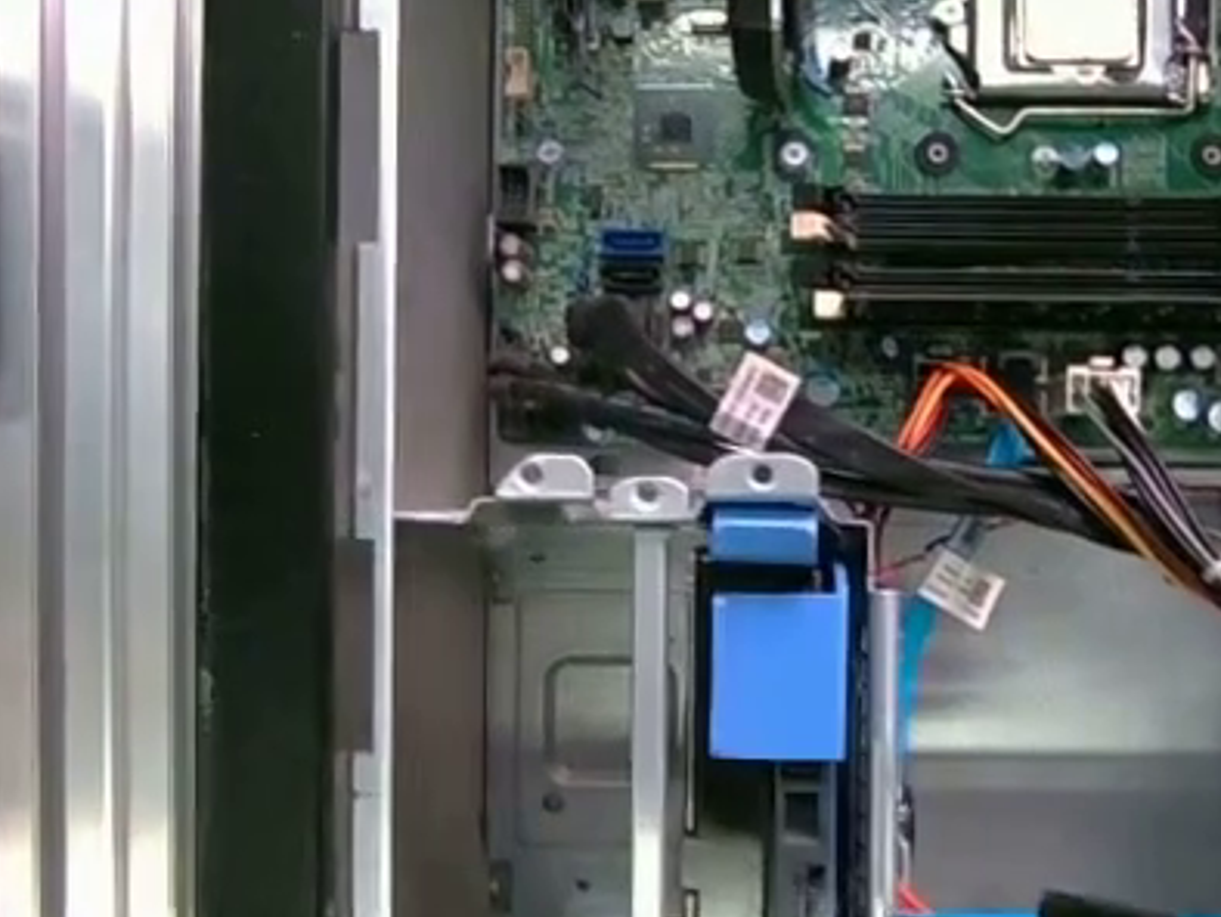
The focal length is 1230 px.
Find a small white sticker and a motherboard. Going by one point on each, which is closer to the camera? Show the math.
Small white sticker: pixel (956, 587), depth ≈ 29.4 cm
Motherboard: pixel (900, 69), depth ≈ 33.2 cm
Depths: 29.4 < 33.2
Answer: small white sticker
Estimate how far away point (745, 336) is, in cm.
32.7
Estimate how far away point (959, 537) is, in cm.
29.2
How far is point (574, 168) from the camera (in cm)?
33.1
